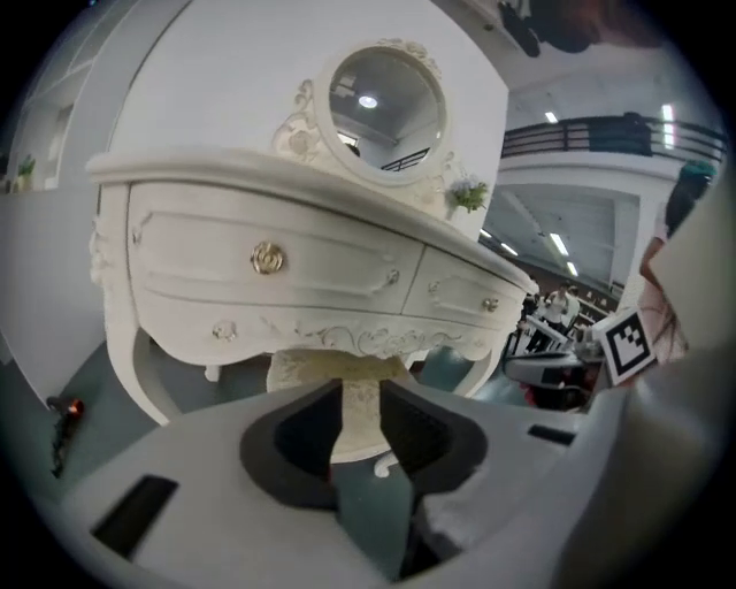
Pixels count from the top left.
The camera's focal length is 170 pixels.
Point to a stool.
=> (301, 368)
Of the surface at (304, 292) and the surface at (475, 177), which sits deeper in the scene?
=> The surface at (475, 177)
Would you say the surface at (362, 258) sits under 300 mm away from the camera?
=> Yes
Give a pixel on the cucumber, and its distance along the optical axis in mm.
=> Cucumber not found
